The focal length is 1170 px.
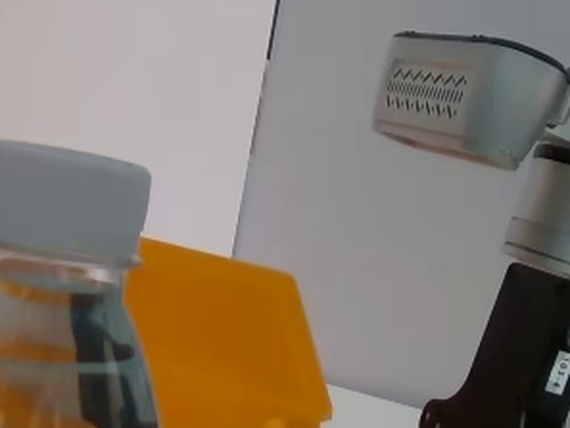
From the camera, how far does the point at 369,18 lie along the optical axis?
89.1cm

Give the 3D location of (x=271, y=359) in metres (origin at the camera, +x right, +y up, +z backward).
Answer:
(-0.007, -0.070, -0.561)

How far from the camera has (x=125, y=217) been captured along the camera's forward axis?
0.22 metres

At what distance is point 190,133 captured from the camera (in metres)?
0.84

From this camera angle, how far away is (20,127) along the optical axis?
2.255 feet

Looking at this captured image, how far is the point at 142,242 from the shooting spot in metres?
0.60

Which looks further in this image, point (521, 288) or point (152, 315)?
point (152, 315)

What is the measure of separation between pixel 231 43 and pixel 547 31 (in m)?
0.23

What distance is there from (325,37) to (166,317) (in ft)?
1.23

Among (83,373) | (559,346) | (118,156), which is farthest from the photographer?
(118,156)

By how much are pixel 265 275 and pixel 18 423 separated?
1.173 ft

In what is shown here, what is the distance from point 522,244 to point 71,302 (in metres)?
0.29

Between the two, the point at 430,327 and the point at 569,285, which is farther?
the point at 430,327

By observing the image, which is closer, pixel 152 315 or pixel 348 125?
pixel 152 315

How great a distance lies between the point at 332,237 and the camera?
90.3cm

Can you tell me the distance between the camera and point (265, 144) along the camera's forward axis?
3.028ft

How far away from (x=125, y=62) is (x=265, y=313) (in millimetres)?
261

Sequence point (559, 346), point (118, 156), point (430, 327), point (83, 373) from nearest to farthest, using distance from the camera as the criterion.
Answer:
point (83, 373)
point (559, 346)
point (118, 156)
point (430, 327)

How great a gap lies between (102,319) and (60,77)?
0.51m

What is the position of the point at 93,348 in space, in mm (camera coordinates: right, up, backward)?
(-35, -25, -219)

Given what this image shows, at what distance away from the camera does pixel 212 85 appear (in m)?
0.86

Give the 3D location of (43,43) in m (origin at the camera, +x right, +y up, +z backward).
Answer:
(-0.138, 0.097, -0.692)

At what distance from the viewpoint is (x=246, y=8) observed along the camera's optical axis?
34.57 inches
